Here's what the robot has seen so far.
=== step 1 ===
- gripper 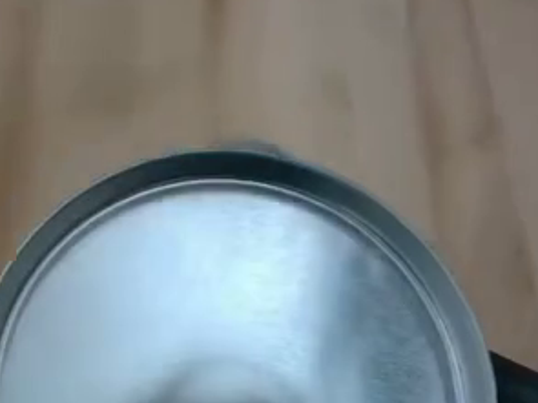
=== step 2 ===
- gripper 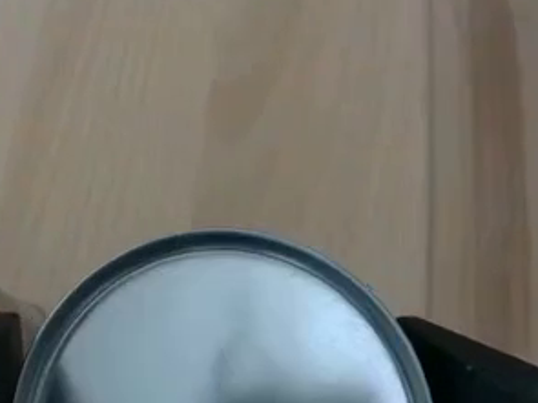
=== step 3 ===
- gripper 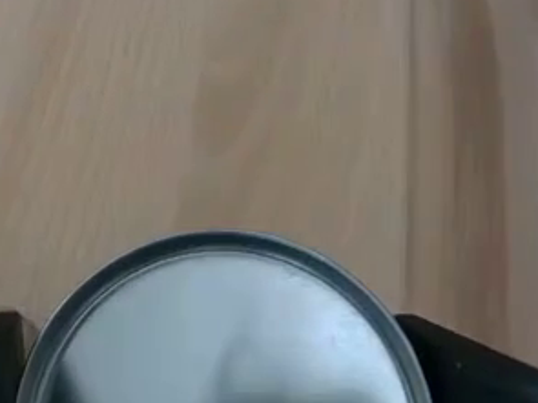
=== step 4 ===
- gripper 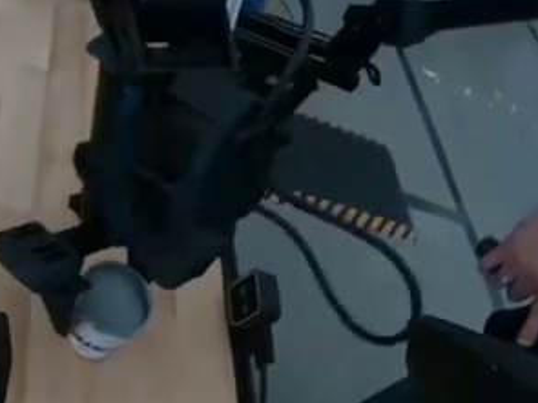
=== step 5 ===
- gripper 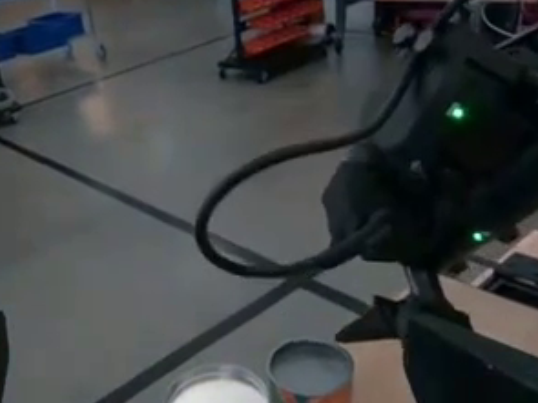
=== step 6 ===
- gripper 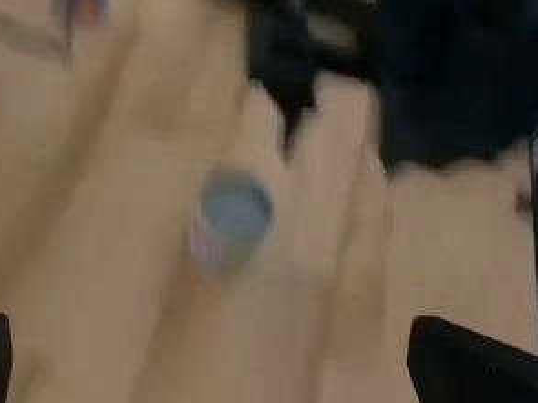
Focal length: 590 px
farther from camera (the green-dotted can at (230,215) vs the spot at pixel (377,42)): The green-dotted can at (230,215).
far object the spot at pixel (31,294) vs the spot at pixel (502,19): The spot at pixel (31,294).
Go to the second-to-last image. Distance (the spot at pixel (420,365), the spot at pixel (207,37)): 597.6 cm.
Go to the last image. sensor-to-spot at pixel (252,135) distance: 61.7 cm.
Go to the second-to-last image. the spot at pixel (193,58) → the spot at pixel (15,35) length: 158.2 cm.
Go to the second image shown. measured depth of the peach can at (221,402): 9.2 cm.
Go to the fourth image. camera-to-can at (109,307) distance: 44.9 cm.
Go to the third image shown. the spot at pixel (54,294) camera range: 20.4 cm.
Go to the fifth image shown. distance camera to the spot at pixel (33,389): 190.2 cm.
